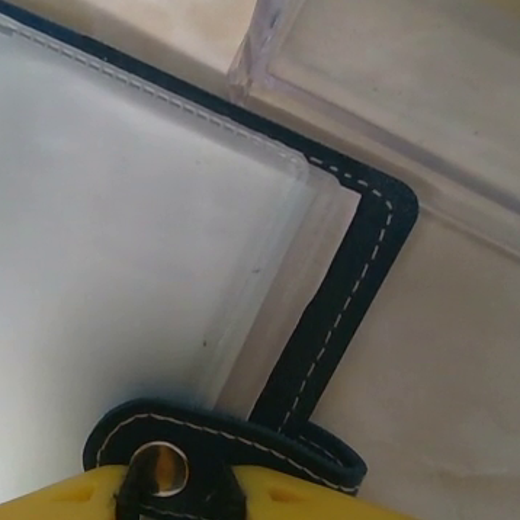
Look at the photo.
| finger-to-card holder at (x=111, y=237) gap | 0.043 m |
